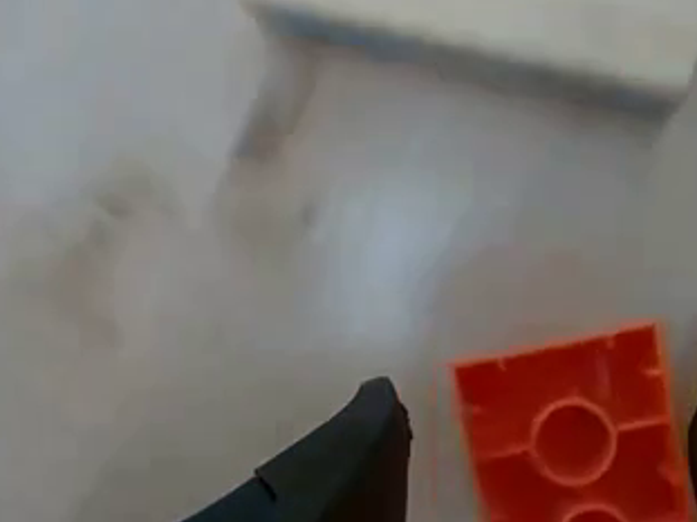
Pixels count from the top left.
Prompt: Estimate the camera's range to the spot at 341,281. Use cm.
Response: 13.1

Prompt: For my depth test, please say which of the spot at 386,193 and the spot at 521,404 is the farther object.
Response: spot at 386,193

Prompt: Now determine: the spot at 88,337 or the spot at 606,23, which is farther from the camera?
Response: spot at 88,337

Prompt: What's the depth of the spot at 63,498 in this frame? Use cm.
Response: 13.7

Prompt: What's the camera's distance to the spot at 630,204? Use cm.
Response: 12.3

